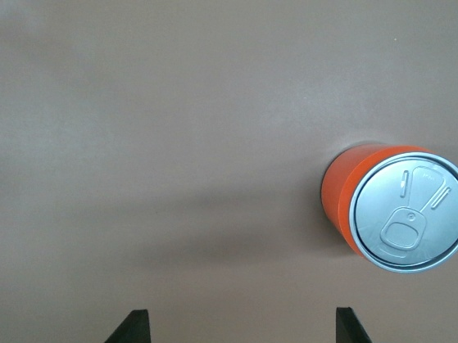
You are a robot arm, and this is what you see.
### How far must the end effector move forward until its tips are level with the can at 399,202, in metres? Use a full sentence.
The axial distance from the jaws to the can at 399,202 is 0.270 metres.

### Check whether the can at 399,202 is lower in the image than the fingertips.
No.

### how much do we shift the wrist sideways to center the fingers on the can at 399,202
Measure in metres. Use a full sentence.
The lateral move that lines the hand up with the can at 399,202 is 0.198 metres to the right.

